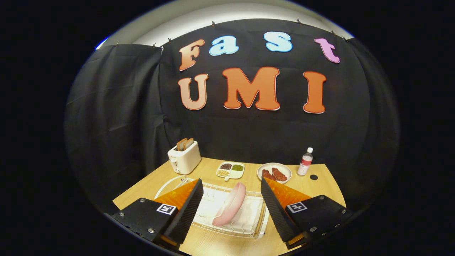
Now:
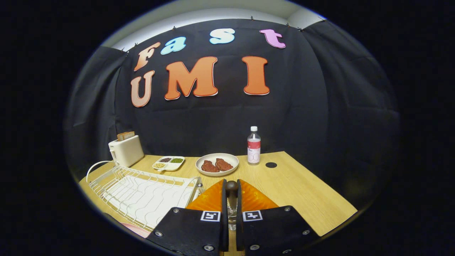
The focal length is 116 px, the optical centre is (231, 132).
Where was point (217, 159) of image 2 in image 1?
[273, 169]
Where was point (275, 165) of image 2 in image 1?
[316, 177]
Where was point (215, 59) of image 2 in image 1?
[277, 71]
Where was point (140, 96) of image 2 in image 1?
[194, 99]
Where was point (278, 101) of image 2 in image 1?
[328, 120]
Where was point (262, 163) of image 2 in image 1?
[307, 175]
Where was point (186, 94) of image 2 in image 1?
[248, 106]
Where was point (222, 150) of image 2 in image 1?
[276, 159]
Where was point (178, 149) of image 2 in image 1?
[234, 153]
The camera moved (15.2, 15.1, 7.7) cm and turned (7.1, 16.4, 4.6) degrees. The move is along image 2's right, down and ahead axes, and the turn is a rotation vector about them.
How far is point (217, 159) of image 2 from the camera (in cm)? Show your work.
Same point in image 1: (273, 169)
Lens distortion: too large to triangulate
Depth ≈ 52.2 cm
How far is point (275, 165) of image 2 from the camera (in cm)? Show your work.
Same point in image 1: (316, 177)
Lens distortion: too large to triangulate
Depth ≈ 44.8 cm
